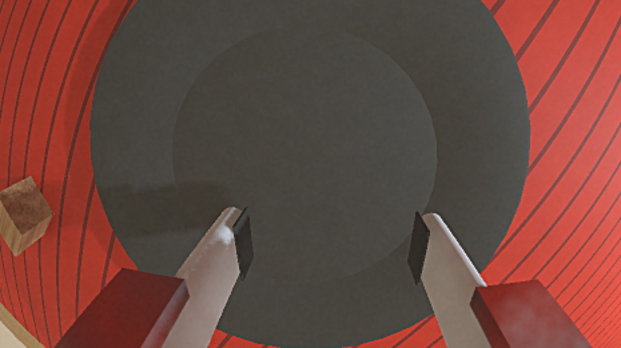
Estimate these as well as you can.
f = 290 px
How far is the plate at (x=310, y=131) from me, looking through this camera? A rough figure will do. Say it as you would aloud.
Five inches.
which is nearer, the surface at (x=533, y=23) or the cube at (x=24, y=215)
The surface at (x=533, y=23).
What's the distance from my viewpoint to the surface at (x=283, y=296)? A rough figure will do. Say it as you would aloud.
Seven inches.
